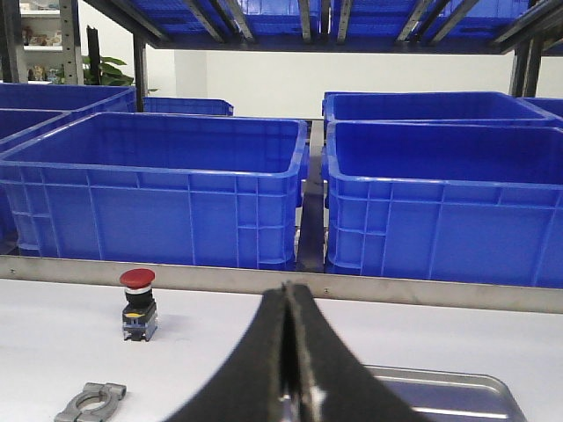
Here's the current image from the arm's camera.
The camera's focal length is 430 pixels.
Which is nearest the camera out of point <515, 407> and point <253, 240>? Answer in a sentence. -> It looks like point <515, 407> is nearer.
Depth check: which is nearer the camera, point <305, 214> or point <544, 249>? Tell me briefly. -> Point <544, 249>, I think.
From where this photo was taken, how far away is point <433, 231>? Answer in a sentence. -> I'd say 567 millimetres.
